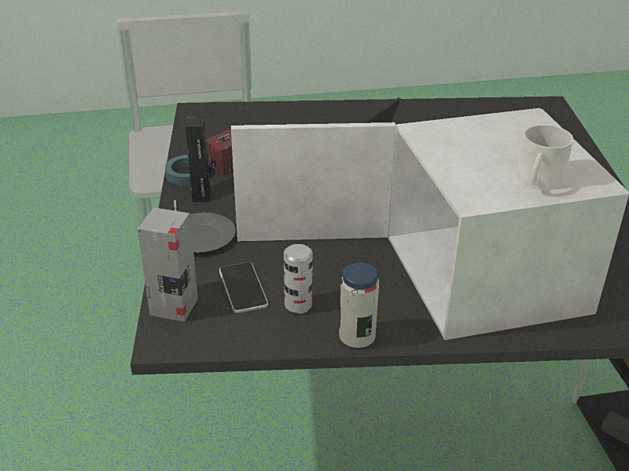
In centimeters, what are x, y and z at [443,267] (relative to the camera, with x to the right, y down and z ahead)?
(26.5, 6.5, 166.9)

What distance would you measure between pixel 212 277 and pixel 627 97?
309.3cm

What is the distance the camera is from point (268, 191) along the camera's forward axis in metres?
1.676

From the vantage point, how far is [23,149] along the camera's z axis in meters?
3.595

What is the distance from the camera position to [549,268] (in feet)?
4.800

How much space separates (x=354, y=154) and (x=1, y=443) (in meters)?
1.362

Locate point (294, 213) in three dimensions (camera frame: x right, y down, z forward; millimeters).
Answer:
(-42, -47, 1711)

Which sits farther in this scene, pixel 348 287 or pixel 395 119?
pixel 395 119

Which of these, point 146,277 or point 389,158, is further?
point 389,158

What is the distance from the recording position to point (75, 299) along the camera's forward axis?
2770 millimetres

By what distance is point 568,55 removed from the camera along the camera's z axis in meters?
4.219

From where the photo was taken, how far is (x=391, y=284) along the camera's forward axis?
5.364 ft

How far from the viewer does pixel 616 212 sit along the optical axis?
1.425m

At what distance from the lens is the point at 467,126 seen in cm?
160.1

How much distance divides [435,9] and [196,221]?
8.314 feet

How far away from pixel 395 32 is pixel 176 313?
2.764 meters

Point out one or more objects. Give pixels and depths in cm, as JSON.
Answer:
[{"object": "jar", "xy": [358, 304], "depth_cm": 141.8}, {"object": "plate", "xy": [210, 231], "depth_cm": 177.3}]

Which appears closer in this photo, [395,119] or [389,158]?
[389,158]
